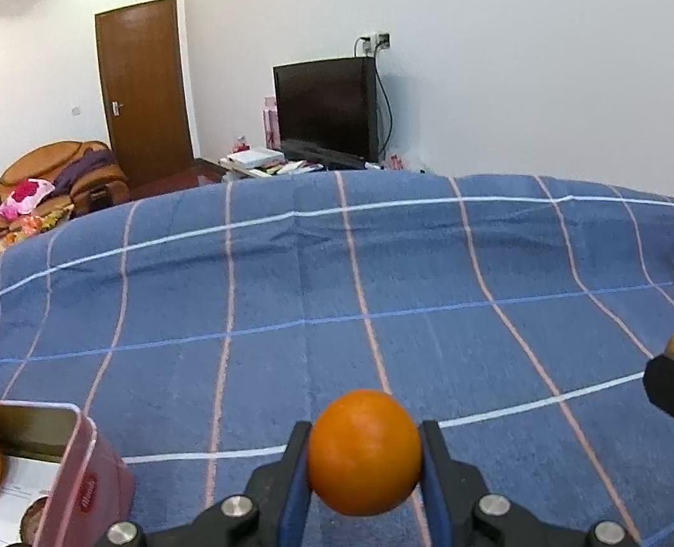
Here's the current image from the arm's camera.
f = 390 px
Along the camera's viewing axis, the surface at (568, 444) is 14.6 cm out.
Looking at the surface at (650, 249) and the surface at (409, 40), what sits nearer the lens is the surface at (650, 249).
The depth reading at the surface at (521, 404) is 17.2 cm.
